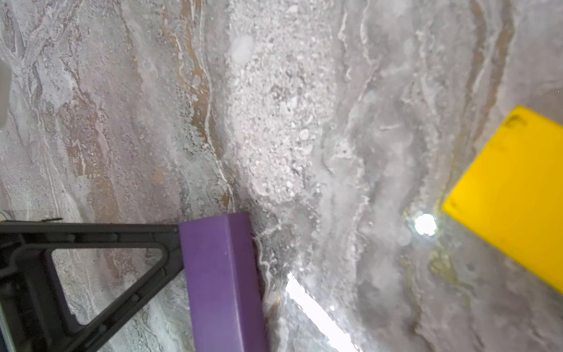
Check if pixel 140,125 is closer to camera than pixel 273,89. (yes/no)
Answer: no
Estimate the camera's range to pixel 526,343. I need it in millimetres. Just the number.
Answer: 89
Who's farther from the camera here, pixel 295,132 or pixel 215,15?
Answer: pixel 215,15
